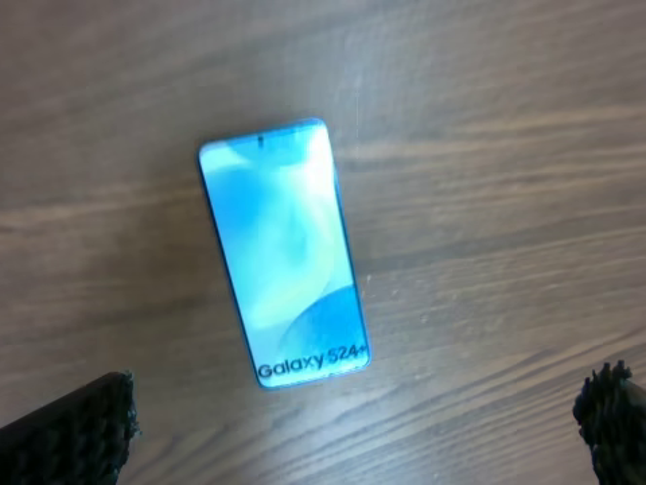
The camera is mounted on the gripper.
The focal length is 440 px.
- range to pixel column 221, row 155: 247 mm
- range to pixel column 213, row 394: 287 mm
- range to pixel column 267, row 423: 295 mm
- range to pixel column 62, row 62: 239 mm
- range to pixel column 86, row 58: 240 mm
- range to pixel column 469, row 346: 297 mm
